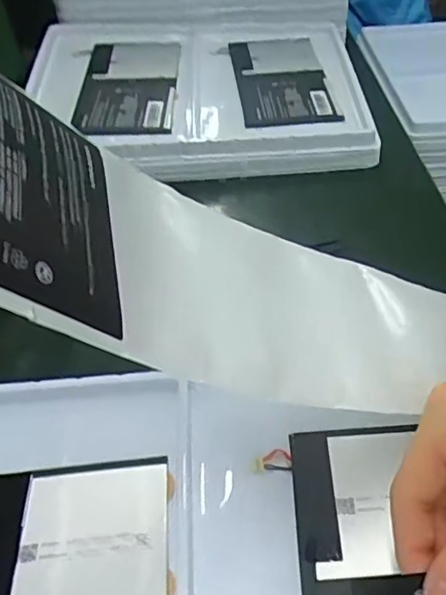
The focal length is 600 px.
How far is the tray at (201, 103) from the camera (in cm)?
60.4
